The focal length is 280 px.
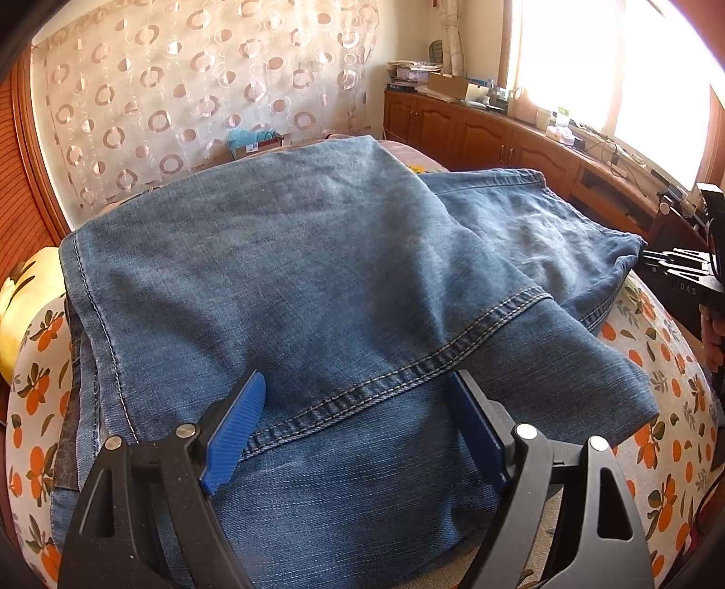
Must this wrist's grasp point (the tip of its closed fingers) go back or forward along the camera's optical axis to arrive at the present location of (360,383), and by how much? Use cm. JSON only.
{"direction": "back", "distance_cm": 2.1}

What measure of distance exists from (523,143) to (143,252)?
1.49 m

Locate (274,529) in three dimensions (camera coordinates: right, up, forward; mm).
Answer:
(-28, -78, 72)

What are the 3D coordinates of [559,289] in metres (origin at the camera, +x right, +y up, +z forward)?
(0.151, 0.012, 0.168)

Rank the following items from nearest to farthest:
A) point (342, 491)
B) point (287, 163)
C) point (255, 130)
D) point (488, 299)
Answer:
1. point (342, 491)
2. point (488, 299)
3. point (287, 163)
4. point (255, 130)

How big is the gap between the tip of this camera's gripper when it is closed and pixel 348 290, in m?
0.04

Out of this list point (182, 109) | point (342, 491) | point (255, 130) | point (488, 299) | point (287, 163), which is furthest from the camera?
point (255, 130)

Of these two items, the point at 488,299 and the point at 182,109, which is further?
the point at 182,109

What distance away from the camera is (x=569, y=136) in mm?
872

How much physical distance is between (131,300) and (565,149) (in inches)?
56.72

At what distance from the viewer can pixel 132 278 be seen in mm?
114

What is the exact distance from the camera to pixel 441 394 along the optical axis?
0.11m

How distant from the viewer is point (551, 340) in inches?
4.25

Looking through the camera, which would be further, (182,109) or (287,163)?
(182,109)

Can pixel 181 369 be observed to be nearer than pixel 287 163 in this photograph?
Yes

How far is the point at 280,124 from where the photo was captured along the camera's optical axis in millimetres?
1506

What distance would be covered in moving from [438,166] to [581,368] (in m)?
1.12

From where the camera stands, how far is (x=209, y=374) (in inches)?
4.25

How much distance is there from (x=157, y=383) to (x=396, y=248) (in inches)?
5.31

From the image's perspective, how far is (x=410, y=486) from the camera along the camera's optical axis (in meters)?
0.09

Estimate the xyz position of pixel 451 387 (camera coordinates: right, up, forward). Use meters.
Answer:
(0.038, -0.033, 0.105)

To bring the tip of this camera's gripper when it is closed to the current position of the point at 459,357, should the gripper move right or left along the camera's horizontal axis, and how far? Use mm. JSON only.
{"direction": "right", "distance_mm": 45}

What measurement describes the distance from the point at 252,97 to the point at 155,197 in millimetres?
1783

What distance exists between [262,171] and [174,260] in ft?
0.25

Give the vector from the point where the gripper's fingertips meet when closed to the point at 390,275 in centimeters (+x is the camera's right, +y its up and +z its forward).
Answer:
(1.7, 5.0, 0.7)

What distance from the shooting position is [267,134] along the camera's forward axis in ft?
4.73

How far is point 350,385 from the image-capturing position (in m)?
0.11
